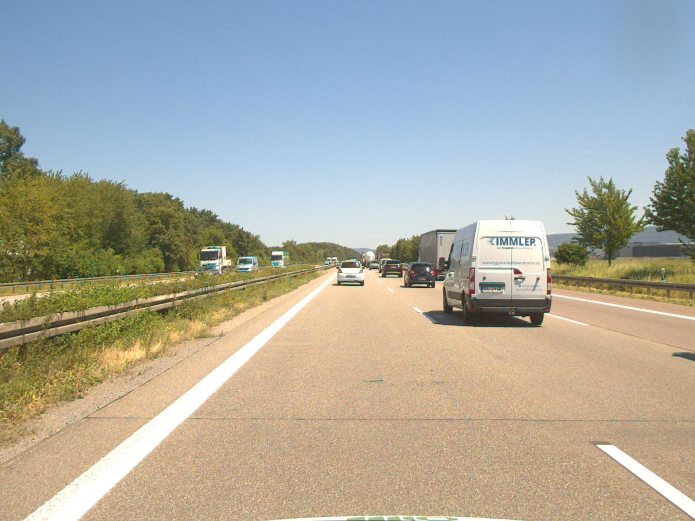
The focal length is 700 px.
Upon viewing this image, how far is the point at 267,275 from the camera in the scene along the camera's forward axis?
34.3 metres

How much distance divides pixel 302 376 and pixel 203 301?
983cm

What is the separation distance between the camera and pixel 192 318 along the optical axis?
56.5 feet

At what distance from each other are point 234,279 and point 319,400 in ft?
58.7

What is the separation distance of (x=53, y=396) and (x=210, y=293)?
1264 cm

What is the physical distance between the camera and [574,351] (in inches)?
462

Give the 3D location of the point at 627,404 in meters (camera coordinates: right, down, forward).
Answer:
(2.94, 1.45, 7.31)

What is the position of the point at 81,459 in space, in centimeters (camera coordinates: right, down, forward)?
(-199, 142, 531)

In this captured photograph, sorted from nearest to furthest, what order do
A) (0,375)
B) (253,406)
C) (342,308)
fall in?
(253,406), (0,375), (342,308)

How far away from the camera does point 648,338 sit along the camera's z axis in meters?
13.8

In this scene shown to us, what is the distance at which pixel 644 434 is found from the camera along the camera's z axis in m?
6.05

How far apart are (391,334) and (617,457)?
349 inches

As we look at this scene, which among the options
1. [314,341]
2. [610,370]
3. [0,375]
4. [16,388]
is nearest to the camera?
[16,388]

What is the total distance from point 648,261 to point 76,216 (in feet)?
178

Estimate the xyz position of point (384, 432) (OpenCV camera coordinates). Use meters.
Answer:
(0.32, 1.42, 6.08)

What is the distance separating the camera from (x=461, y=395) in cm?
781

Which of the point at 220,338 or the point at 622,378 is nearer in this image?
the point at 622,378

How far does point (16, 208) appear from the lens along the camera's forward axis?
206 feet

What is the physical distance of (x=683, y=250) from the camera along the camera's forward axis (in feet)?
130

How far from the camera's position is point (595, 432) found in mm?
6159

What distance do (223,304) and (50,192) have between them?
52308mm

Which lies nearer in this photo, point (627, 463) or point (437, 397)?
point (627, 463)

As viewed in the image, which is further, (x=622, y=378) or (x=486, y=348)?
(x=486, y=348)
